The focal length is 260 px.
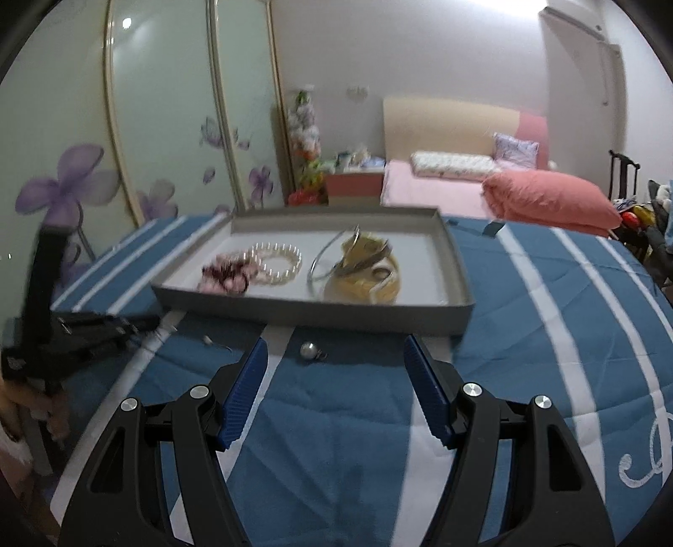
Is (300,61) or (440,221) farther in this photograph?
(300,61)

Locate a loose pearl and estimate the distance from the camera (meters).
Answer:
(308, 350), 0.192 meters

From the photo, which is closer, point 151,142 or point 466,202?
point 151,142

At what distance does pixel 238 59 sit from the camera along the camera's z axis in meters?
1.250

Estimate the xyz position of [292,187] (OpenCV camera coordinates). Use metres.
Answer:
(-0.422, -0.814, 2.342)

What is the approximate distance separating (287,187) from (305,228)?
207.0 centimetres

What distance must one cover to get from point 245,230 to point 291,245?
0.344 feet

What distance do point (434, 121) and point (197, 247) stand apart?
6.753ft

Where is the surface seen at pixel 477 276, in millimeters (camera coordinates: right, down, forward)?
(155, 4, 256)

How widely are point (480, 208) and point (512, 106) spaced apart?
1322 millimetres

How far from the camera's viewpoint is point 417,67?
60.07 inches

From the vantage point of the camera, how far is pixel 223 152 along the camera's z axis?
138.8 centimetres

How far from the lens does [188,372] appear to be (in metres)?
0.185

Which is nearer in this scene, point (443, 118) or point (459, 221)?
point (459, 221)

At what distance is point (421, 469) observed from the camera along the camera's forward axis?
11.3cm

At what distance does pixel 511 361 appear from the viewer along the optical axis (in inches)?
6.40

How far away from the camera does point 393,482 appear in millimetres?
109

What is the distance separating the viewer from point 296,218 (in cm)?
38.4
